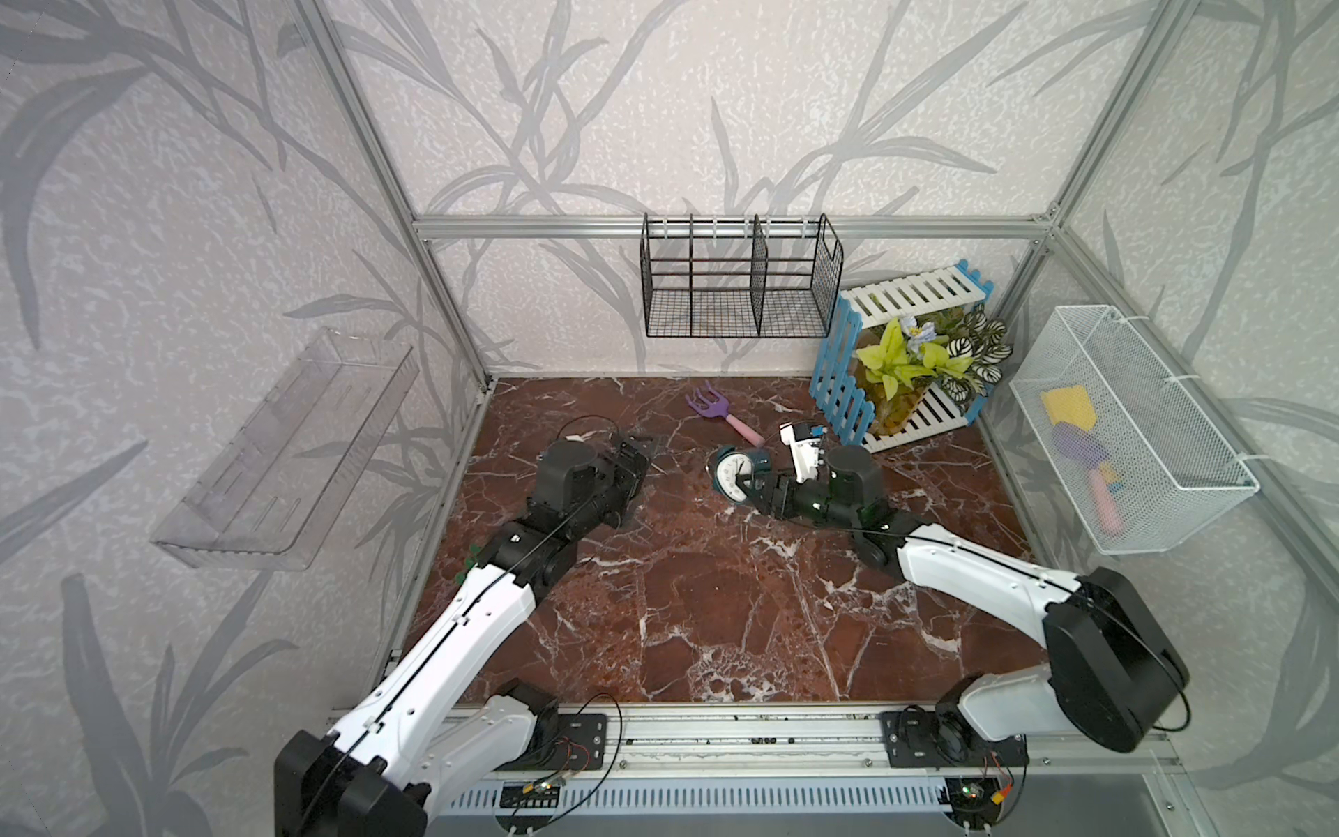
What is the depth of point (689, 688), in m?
0.80
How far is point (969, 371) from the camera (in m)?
0.89
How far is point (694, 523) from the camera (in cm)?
98.7
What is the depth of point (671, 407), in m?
1.18
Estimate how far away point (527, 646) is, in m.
0.85
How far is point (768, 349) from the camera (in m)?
1.23
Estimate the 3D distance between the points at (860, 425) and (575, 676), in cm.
67.5
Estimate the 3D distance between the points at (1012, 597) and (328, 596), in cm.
91.9
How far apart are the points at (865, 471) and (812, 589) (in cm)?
35.4
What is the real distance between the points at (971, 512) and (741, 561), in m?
0.47
